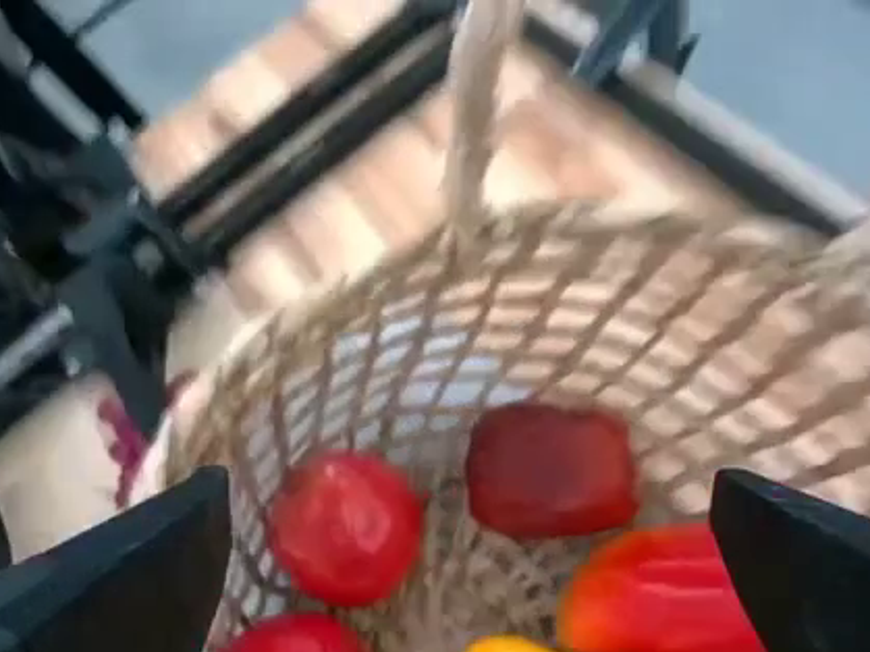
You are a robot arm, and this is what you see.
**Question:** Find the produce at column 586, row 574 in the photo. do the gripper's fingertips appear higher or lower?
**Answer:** higher

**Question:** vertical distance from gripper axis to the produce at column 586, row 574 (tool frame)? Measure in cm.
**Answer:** down: 14.0 cm

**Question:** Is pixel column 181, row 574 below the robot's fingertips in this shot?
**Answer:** yes

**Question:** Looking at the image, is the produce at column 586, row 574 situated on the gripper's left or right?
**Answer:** right

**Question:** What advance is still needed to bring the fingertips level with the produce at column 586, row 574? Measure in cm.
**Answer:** 16.7 cm

